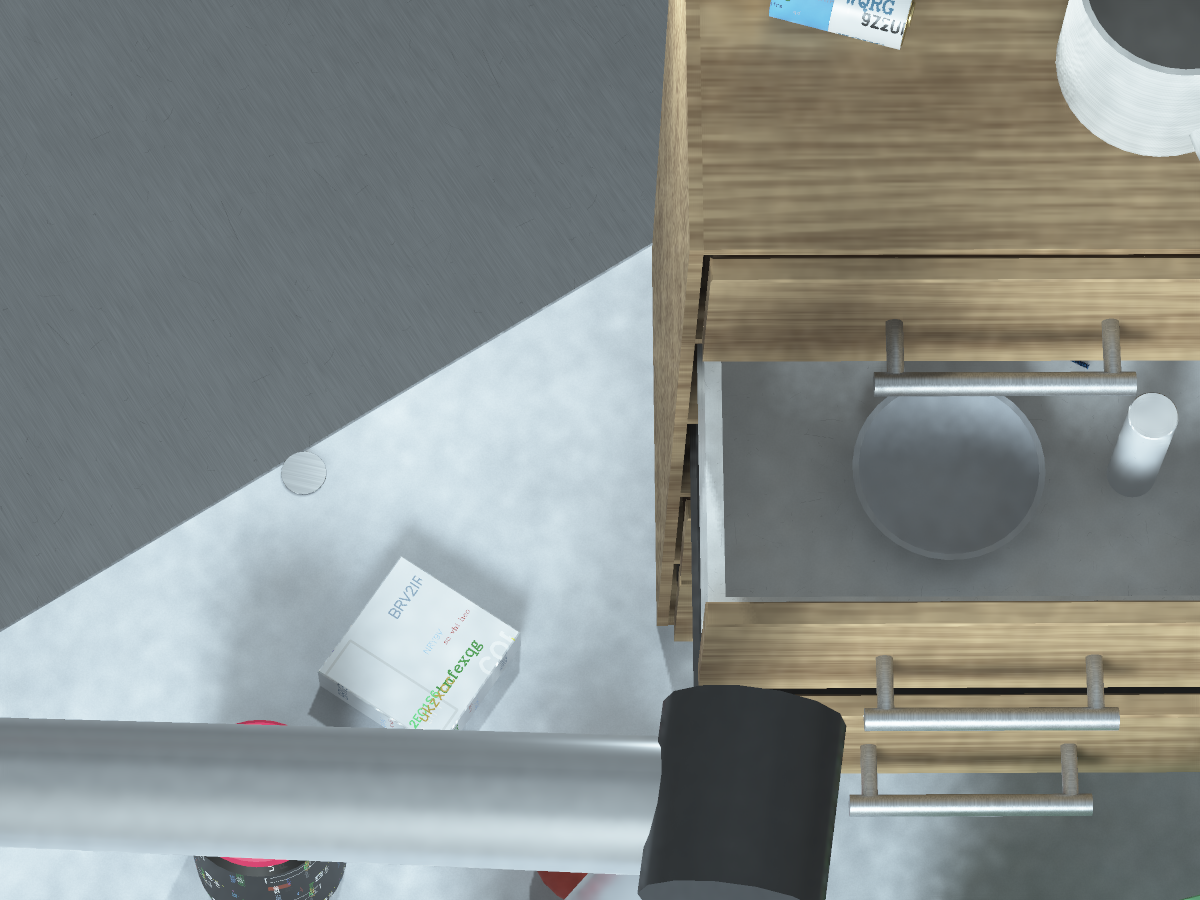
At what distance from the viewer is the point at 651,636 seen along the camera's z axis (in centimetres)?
251.3

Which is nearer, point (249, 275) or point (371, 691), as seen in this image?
point (371, 691)

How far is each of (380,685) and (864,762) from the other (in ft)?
1.218

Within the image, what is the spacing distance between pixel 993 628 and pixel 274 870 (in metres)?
0.469

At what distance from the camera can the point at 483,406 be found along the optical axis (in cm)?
255.7

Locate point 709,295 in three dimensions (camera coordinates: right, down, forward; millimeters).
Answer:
(49, -69, 2010)

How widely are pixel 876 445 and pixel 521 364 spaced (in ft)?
1.411

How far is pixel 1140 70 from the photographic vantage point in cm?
193.2

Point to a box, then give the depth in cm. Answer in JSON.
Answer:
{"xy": [419, 654], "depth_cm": 247.9}

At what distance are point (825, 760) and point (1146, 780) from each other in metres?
0.748

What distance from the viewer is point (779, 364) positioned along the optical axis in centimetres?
220.5

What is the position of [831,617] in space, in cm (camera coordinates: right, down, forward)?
(10.6, 7.6, 205.9)

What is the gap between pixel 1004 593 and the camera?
7.112ft

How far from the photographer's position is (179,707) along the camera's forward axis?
2495 millimetres

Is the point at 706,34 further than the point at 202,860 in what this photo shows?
No

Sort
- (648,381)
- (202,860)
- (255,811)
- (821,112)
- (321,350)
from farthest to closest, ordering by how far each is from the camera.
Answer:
(321,350)
(648,381)
(202,860)
(821,112)
(255,811)

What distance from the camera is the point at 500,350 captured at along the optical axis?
2569mm

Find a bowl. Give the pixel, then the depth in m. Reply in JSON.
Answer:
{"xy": [949, 473], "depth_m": 2.183}

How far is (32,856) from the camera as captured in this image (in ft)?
8.091
